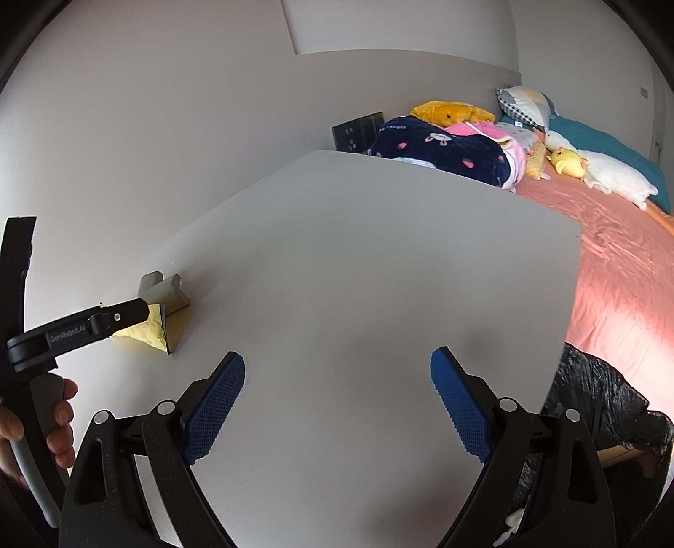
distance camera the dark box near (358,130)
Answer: Approximately 51.7 cm
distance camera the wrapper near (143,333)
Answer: Approximately 18.9 cm
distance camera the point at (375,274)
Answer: Approximately 21.3 cm
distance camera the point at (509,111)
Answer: Approximately 105.3 cm
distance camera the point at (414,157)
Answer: Approximately 43.0 cm
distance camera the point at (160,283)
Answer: Approximately 22.1 cm
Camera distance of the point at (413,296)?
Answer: Approximately 19.0 cm
